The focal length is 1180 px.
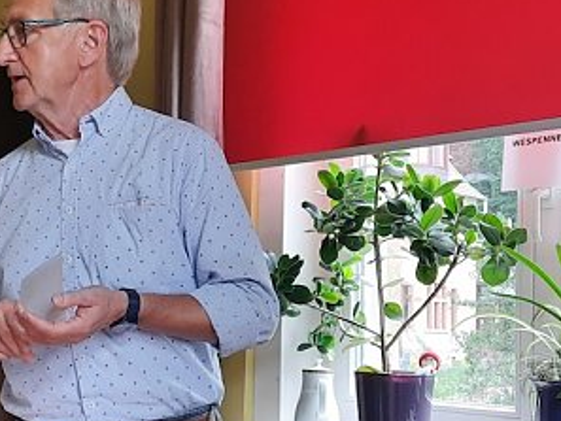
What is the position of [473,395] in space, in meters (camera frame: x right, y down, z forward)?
(0.46, 0.45, 2.95)

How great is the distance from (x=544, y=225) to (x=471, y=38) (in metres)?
0.47

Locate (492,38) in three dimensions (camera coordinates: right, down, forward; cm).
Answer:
(45, -37, 263)

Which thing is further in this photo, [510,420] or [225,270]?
[510,420]

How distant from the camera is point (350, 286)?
121 inches

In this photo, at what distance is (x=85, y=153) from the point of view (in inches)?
81.5

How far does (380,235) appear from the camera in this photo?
2.79 meters

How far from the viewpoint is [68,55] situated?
2042 millimetres

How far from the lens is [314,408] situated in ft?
10.0

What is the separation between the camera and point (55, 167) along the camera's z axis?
2.10 m

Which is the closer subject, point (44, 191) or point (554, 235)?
point (44, 191)

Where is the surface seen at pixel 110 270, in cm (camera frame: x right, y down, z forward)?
(-29, 10, 200)

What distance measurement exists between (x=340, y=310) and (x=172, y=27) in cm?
89

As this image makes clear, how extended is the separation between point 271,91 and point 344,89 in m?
0.25

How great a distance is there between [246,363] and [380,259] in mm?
546

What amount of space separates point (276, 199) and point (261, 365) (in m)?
0.46

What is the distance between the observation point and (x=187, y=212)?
204 cm

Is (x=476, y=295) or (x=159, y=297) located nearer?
(x=159, y=297)

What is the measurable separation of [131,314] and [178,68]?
143 centimetres

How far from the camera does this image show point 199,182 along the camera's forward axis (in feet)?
6.72

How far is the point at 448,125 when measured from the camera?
2.69 m
